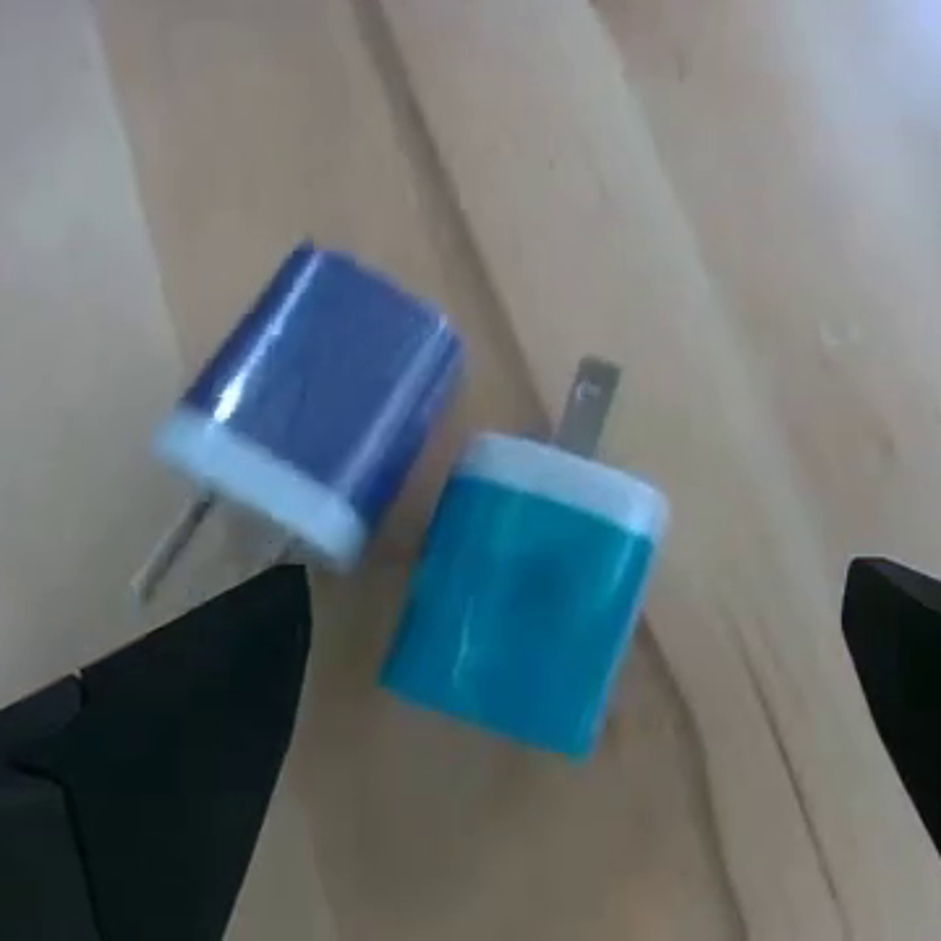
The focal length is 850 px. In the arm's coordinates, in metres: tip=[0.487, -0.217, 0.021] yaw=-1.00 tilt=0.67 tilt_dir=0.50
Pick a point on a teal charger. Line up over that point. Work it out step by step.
Teal charger: at (526, 597)
Spot straight below the gripper: (600, 608)
Gap right in the picture ≈ -0.010 m
Gap up in the picture ≈ 0.001 m
Picture right, in the arm's axes = (cos(yaw), sin(yaw)) = (cos(-1.00), sin(-1.00)) = (0.540, -0.841)
Picture up, in the arm's axes = (-sin(yaw), cos(yaw)) = (0.841, 0.540)
Move = gap right × picture right + gap up × picture up = -0.010 × (0.540, -0.841) + 0.001 × (0.841, 0.540) = (-0.005, 0.009) m
Target = tip + move = (0.487, -0.217) + (-0.005, 0.009) = (0.482, -0.208) m
Distance to move = √((-0.005)² + 0.009²) = 0.010 m
Lined up before the move (within 0.02 m)? 0.010 < 0.02, so yes
